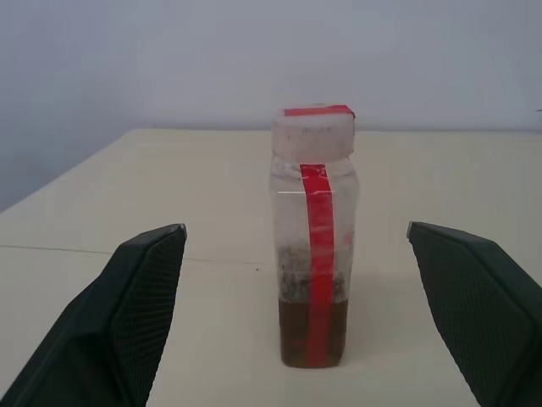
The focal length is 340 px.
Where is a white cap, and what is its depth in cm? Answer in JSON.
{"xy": [311, 135], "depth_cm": 14.5}
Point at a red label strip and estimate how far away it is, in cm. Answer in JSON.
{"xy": [313, 173], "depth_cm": 15.2}
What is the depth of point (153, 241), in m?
0.079
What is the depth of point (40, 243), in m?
0.359
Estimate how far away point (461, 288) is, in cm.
7.5
